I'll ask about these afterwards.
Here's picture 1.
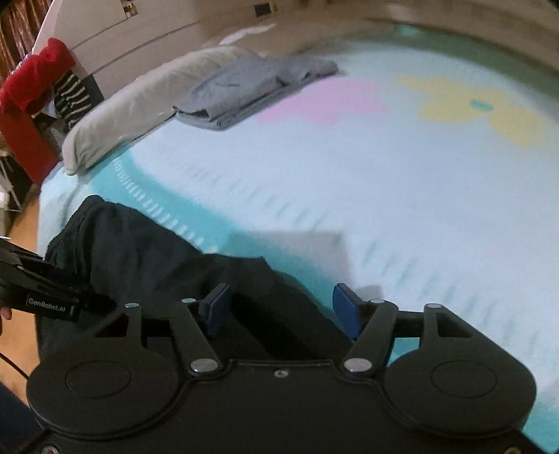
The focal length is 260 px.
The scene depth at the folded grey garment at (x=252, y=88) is 43.5 cm.
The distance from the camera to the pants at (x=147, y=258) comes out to 21.6 cm.
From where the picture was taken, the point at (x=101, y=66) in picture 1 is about 52.0 cm away.
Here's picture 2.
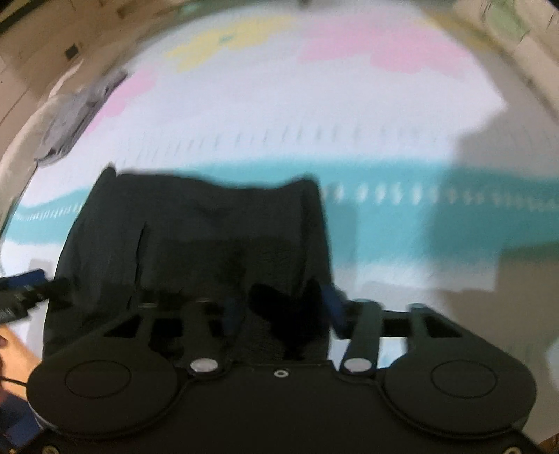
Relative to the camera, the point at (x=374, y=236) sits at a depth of 20.3 cm.
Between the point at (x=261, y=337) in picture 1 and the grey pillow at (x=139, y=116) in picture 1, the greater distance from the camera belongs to the grey pillow at (x=139, y=116) in picture 1.
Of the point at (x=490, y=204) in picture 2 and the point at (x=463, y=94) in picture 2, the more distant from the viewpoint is the point at (x=463, y=94) in picture 2.
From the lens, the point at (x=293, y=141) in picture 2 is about 27.3 cm away.
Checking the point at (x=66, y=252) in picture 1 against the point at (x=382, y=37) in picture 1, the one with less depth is the point at (x=66, y=252) in picture 1.
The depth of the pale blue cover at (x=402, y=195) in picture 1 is 23.9 cm.
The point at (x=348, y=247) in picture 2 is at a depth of 20.4 cm.
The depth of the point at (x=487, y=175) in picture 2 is 20.2 cm.
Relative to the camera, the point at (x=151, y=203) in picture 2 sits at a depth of 23.0 cm.
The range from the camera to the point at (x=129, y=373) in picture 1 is 5.0 cm.
